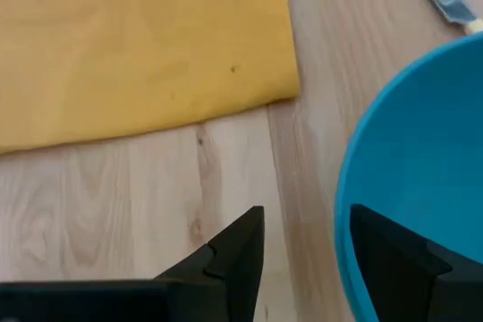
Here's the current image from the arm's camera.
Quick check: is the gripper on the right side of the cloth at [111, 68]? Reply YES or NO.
YES

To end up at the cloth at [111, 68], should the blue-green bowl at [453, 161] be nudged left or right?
Left

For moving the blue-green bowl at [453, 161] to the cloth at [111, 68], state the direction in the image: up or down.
Up

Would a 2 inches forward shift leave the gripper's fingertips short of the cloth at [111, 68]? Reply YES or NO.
YES

